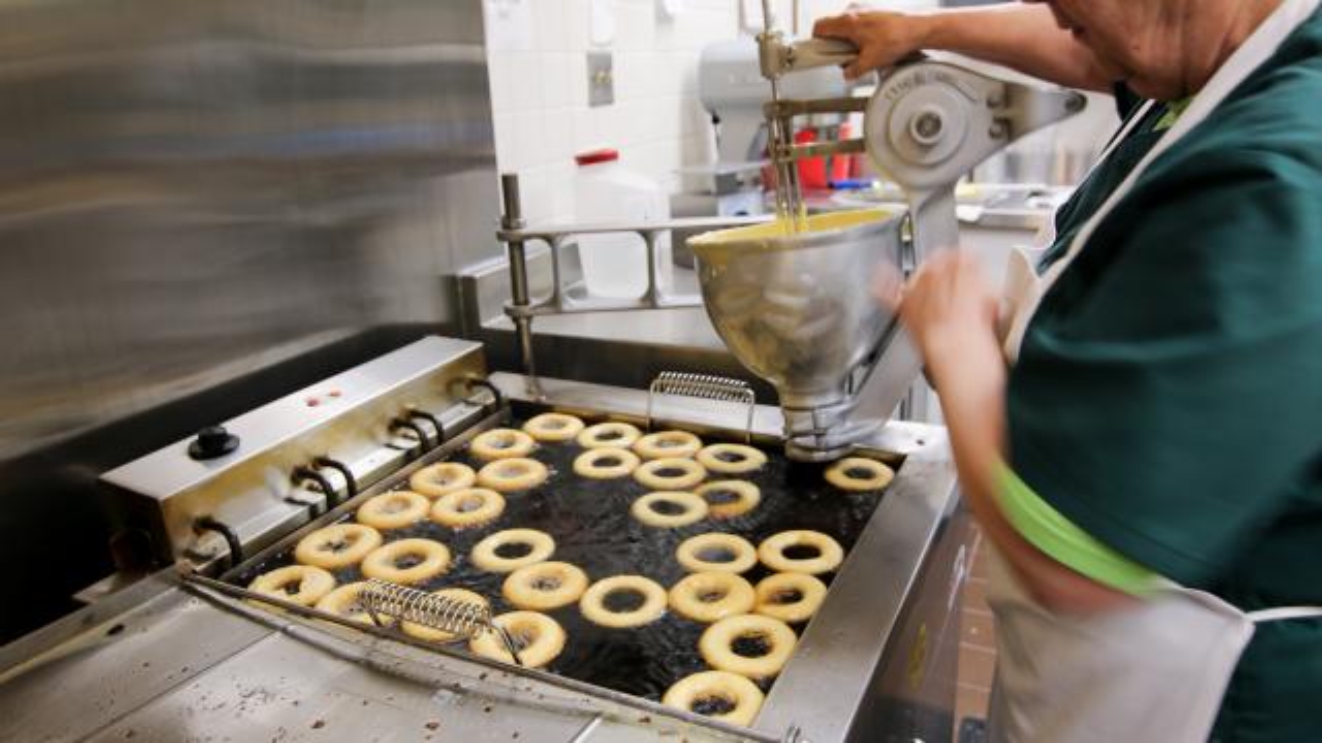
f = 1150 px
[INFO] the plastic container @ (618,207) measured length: 0.26 m
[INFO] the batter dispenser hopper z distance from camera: 1.11 m
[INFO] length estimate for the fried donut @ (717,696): 0.08 m
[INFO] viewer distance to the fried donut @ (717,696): 1.00 m
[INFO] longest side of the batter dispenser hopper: 0.42 m
